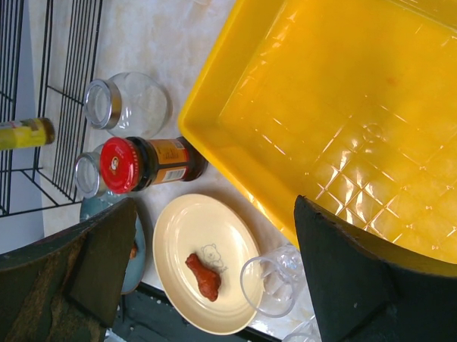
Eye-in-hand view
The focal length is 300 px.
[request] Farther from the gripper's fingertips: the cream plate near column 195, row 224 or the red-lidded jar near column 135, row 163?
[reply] cream plate
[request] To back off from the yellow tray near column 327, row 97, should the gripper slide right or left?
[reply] left
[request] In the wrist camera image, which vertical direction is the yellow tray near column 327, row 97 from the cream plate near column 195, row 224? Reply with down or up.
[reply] up
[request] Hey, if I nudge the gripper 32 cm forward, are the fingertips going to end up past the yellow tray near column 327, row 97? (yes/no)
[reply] Yes
